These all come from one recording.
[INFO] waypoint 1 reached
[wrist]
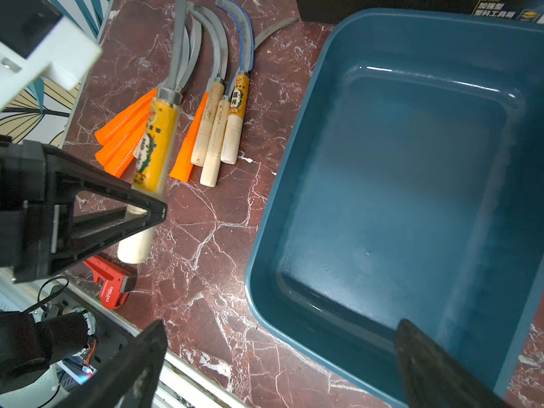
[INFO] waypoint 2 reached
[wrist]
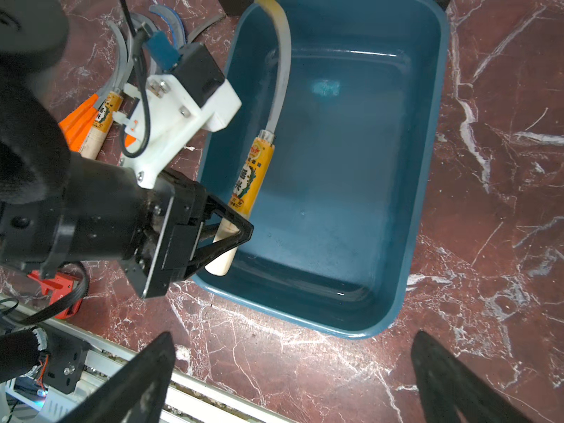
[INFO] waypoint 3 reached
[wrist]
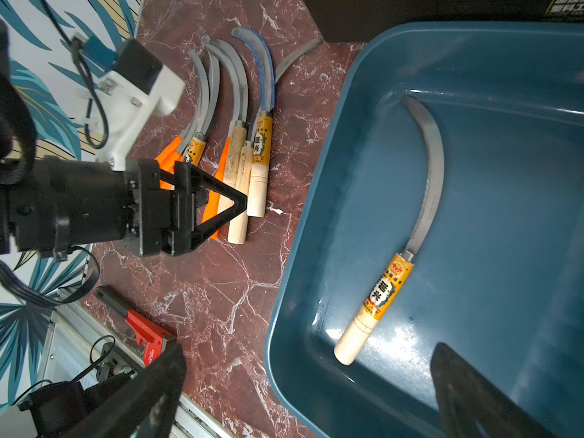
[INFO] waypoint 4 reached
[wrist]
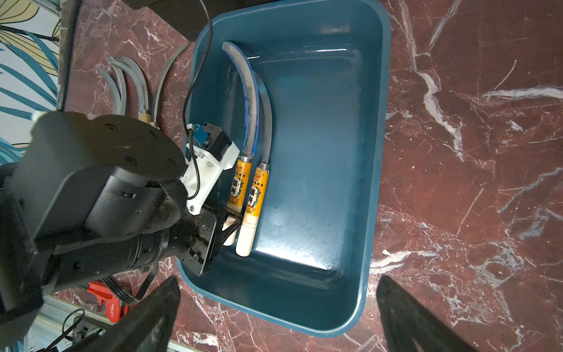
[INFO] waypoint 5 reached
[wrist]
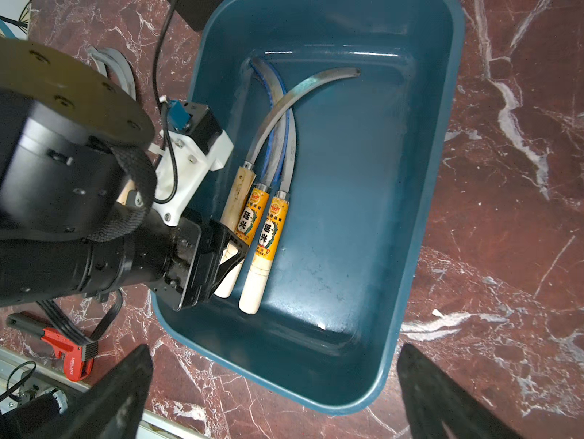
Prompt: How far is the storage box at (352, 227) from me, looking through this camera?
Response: It's roughly 11 in from the lens.

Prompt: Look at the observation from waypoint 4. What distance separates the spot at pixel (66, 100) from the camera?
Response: The spot at pixel (66, 100) sits about 20 in away.

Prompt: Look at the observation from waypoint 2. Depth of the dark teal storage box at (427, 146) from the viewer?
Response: 9 in, roughly.

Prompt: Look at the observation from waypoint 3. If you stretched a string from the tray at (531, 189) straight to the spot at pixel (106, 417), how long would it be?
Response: Straight line: 12 in.

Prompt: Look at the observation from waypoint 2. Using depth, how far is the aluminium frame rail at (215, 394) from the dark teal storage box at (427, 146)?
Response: 15 in or so.

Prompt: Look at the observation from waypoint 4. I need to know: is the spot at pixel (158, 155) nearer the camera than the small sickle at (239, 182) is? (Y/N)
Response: Y.

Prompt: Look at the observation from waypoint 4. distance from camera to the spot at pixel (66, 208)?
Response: The depth is 4 in.

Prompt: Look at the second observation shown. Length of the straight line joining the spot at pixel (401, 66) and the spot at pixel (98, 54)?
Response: 22 in

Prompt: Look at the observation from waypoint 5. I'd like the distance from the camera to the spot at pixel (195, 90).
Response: The spot at pixel (195, 90) sits about 10 in away.

